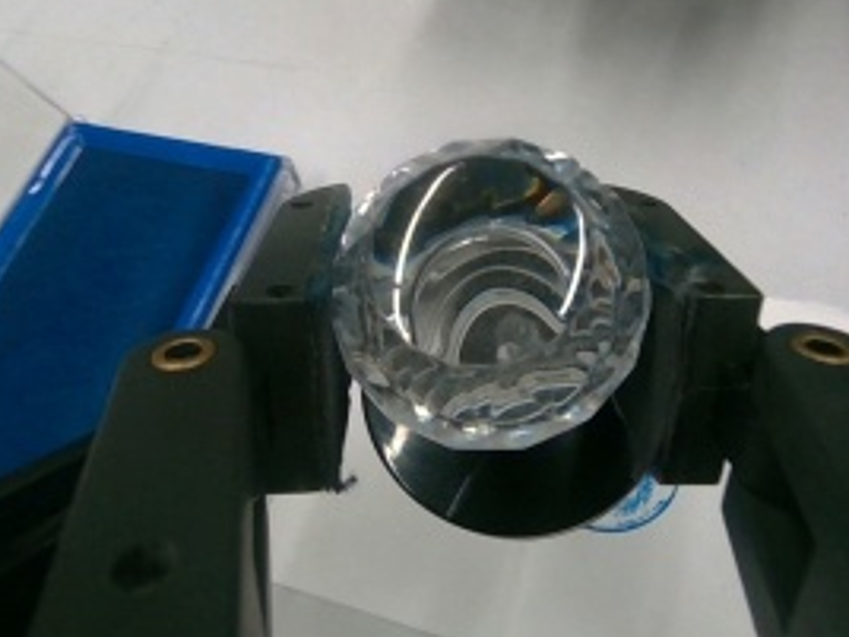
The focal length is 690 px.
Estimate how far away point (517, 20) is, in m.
0.26
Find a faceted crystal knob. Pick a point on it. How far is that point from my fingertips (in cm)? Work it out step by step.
Where the fingertips would meet: pixel (465, 259), depth ≈ 10.8 cm
Faceted crystal knob: pixel (492, 270), depth ≈ 9.3 cm
Ahead = object depth − fingertip depth = 9.3 − 10.8 = -1.5 cm
Right of the fingertips ≈ 0.3 cm
Down from the fingertips ≈ 0.2 cm
Straight-line distance = √(ahead² + right² + down²) = √((-1.5)² + 0.3² + 0.2²) = 1.5 cm
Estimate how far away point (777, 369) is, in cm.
7.4
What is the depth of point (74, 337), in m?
0.20
